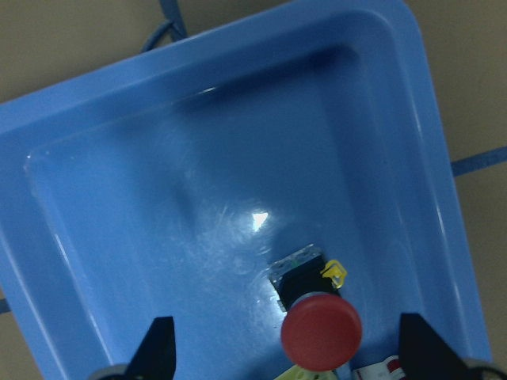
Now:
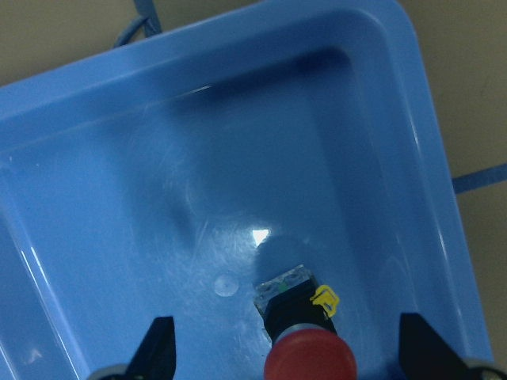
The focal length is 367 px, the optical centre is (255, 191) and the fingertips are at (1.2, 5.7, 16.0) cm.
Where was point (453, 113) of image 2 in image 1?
[453, 102]
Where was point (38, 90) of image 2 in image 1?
[65, 94]
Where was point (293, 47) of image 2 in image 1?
[304, 46]
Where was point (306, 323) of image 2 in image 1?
[317, 291]
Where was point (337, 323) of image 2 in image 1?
[344, 294]
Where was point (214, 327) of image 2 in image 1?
[231, 302]
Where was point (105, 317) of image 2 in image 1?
[132, 295]
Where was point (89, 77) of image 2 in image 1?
[110, 83]
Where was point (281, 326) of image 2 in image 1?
[295, 295]
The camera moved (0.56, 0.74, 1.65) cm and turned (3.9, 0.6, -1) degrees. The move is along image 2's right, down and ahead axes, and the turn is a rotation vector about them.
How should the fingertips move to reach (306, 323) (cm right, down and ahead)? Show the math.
Same point in image 1: (317, 291)
Lens distortion: small
Corrected for the turn = (317, 291) rotated by (-3.9, -0.6, 1) degrees = (312, 319)
Disparity in x = 312 - 306 = 6 px, too small to triangulate
Depth: about 16.1 cm
Right of the camera = (x - centre x) * depth / focal length = (306 - 255) * 16.1 / 367 = 2.2 cm
Down from the camera = (y - centre y) * depth / focal length = (323 - 191) * 16.1 / 367 = 5.8 cm
Offset = (right, down, depth) - fingertips = (2.2, 5.8, 16.1) - (1.2, 5.7, 16.0) = (1.0, 0.1, 0.1) cm
Would the fingertips close on that exact spot? yes
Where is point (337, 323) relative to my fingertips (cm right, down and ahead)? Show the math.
Same point in image 1: (344, 294)
Lens distortion: small
Corrected for the turn = (344, 294) rotated by (-3.9, -0.6, 1) degrees = (340, 323)
Disparity in x = 340 - 337 = 3 px, too small to triangulate
Depth: about 22.2 cm
Right of the camera = (x - centre x) * depth / focal length = (337 - 255) * 22.2 / 367 = 5.0 cm
Down from the camera = (y - centre y) * depth / focal length = (323 - 191) * 22.2 / 367 = 8.0 cm
Offset = (right, down, depth) - fingertips = (5.0, 8.0, 22.2) - (1.2, 5.7, 16.0) = (3.8, 2.3, 6.2) cm
Would the fingertips close on that exact spot? no
